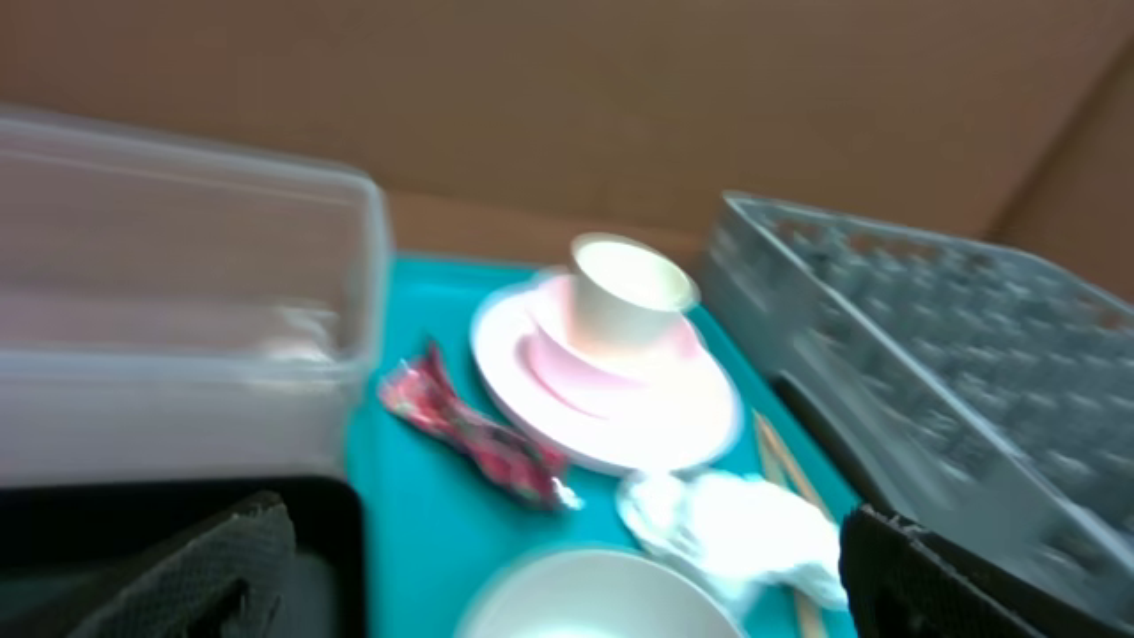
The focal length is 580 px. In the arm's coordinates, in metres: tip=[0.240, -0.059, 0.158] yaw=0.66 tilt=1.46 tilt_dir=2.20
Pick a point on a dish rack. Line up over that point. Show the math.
Dish rack: at (931, 399)
Where the gripper would land: below the image
Error right in the image ~ 0.251 m
Error up in the image ~ 0.203 m
Image right, in the arm's axes = (cos(yaw), sin(yaw)) = (cos(0.66), sin(0.66)) = (0.790, 0.613)
Image up, in the arm's axes = (-sin(yaw), cos(yaw)) = (-0.613, 0.790)
Move = error right * image right + error up * image up = 0.251 * (0.790, 0.613) + 0.203 * (-0.613, 0.790) = (0.074, 0.314) m
Goal = tip + move = (0.240, -0.059) + (0.074, 0.314) = (0.314, 0.255) m
Length of the move = sqrt(0.074**2 + 0.314**2) = 0.323 m
Lined up before the move (within 0.02 m)? 0.323 >= 0.02, so no
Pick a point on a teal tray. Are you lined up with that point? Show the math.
Teal tray: at (450, 530)
Where the gripper would land: below the image
Error right in the image ~ -0.008 m
Error up in the image ~ 0.117 m
Image right, in the arm's axes = (cos(yaw), sin(yaw)) = (cos(0.66), sin(0.66)) = (0.790, 0.613)
Image up, in the arm's axes = (-sin(yaw), cos(yaw)) = (-0.613, 0.790)
Move = error right * image right + error up * image up = -0.008 * (0.790, 0.613) + 0.117 * (-0.613, 0.790) = (-0.078, 0.088) m
Goal = tip + move = (0.240, -0.059) + (-0.078, 0.088) = (0.162, 0.029) m
Length of the move = sqrt((-0.078)**2 + 0.088**2) = 0.118 m
Lined up (within 0.02 m)? 0.118 >= 0.02, so no
